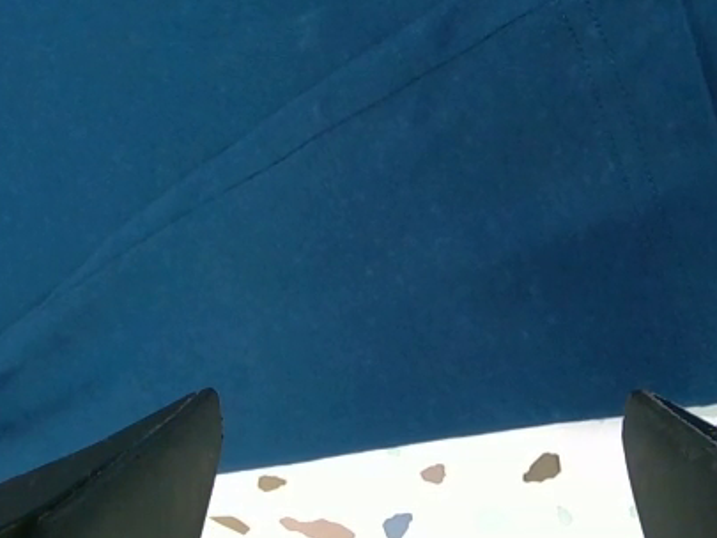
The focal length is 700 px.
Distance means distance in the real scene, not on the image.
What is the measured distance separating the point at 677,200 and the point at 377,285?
91 millimetres

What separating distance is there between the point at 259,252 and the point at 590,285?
10.5 centimetres

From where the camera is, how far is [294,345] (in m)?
0.24

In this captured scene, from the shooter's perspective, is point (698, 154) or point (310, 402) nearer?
point (698, 154)

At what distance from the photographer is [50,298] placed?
25.5 cm

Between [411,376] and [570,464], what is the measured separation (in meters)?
0.06

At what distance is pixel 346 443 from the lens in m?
0.24

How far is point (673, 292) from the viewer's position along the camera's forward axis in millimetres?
185

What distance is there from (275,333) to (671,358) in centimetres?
12.6

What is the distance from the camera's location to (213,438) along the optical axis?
0.476 feet

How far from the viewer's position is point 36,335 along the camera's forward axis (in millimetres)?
270

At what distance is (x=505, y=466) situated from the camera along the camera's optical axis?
22.5cm

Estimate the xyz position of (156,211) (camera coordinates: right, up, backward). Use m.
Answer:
(-0.066, 0.019, -0.239)

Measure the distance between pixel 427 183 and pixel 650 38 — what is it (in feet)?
0.23

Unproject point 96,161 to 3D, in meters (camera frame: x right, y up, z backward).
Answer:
(-0.087, 0.035, -0.243)

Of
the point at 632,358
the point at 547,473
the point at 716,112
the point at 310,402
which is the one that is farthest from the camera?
the point at 310,402

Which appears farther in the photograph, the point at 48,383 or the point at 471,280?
the point at 48,383

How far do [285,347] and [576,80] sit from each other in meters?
0.12

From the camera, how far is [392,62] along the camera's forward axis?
0.638ft

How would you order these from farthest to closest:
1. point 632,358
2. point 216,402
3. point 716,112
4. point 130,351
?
1. point 130,351
2. point 632,358
3. point 716,112
4. point 216,402

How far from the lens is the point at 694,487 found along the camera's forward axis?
103 mm

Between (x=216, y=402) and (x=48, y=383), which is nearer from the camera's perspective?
(x=216, y=402)

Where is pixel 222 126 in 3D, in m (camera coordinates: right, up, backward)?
(-0.041, 0.043, -0.222)
